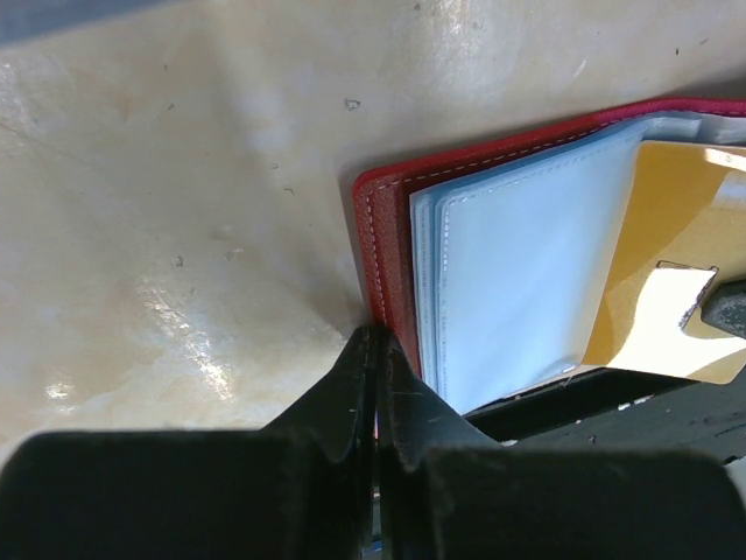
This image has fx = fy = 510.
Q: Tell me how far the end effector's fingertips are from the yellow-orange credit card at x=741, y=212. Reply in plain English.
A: The straight-line distance between the gripper tips and the yellow-orange credit card at x=741, y=212 is 10 cm.
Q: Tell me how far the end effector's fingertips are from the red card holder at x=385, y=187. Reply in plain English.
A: The straight-line distance between the gripper tips and the red card holder at x=385, y=187 is 6 cm.
